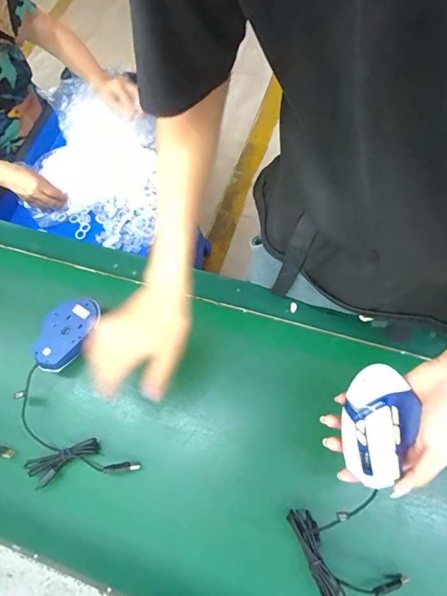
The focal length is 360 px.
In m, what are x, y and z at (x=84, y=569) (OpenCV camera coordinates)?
(-0.173, 0.338, 0.454)

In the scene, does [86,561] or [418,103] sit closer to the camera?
[418,103]

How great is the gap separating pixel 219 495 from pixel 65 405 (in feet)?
0.847

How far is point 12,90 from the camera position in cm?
95.2

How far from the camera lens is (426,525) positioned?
455 millimetres

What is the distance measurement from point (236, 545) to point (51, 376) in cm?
35.4

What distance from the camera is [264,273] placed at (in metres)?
0.545

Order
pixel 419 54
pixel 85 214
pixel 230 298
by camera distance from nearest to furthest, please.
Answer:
pixel 419 54 → pixel 230 298 → pixel 85 214

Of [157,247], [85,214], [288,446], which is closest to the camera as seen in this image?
[157,247]

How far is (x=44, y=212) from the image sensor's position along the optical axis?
3.005ft

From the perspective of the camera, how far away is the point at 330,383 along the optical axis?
0.542 m

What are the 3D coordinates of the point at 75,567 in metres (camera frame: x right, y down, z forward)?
(-0.186, 0.338, 0.458)

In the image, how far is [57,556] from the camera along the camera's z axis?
1.530 ft

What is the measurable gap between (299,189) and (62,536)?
0.520 m

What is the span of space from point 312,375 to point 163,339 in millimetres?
245

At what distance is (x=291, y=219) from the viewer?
42.7cm

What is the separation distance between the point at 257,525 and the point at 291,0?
20.73 inches

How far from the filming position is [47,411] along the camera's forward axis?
21.07 inches

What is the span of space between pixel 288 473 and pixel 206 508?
0.387 ft

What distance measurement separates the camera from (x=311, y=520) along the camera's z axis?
1.470ft

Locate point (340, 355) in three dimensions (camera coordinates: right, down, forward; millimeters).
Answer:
(178, 87, 552)

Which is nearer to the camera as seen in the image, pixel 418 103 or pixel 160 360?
pixel 418 103

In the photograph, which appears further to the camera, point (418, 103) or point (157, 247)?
point (157, 247)
